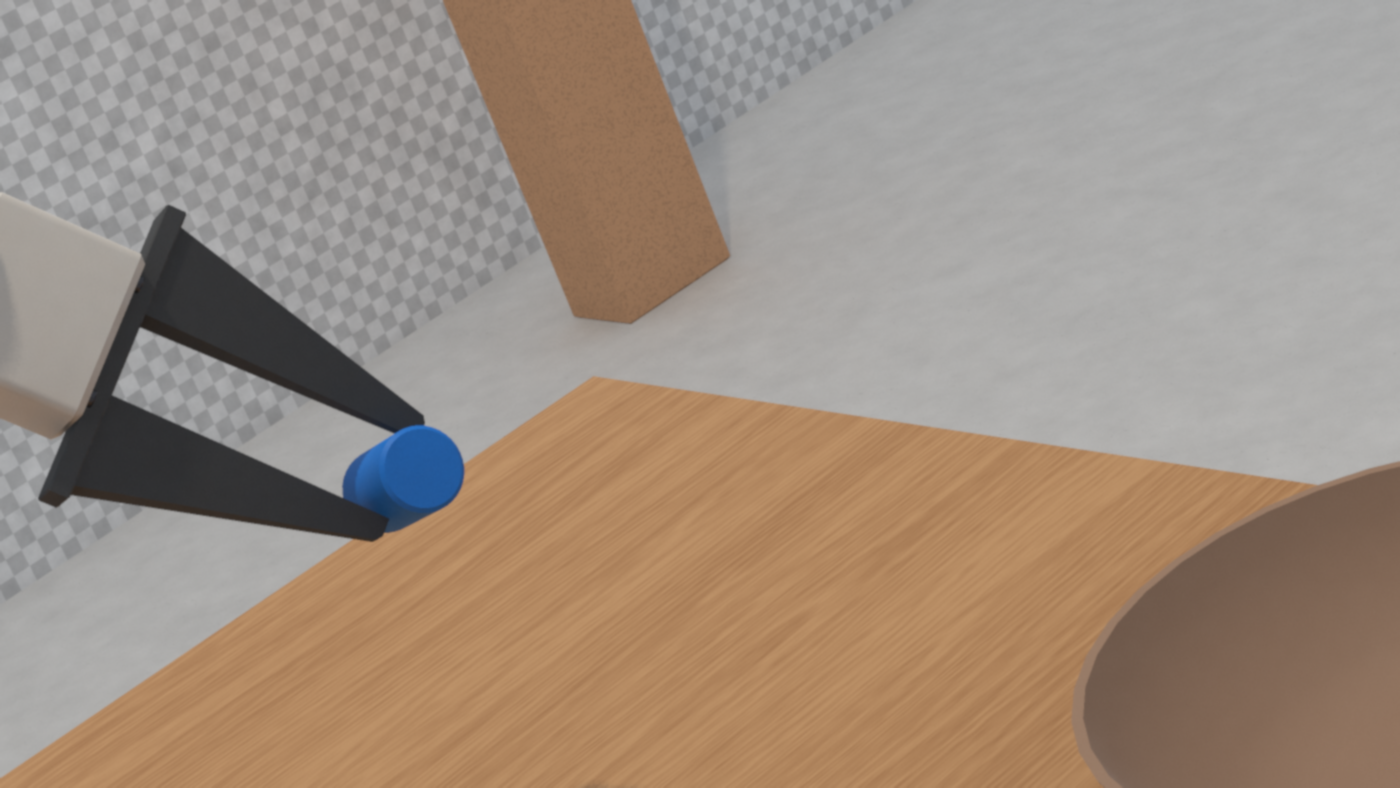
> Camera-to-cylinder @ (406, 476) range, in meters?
0.77
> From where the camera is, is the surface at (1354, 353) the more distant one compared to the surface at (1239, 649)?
yes
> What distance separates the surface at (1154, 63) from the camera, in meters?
4.05
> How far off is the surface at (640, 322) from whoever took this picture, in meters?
3.86
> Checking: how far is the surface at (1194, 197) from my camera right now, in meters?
3.55
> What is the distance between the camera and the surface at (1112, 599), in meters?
0.84
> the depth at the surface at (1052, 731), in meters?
0.79
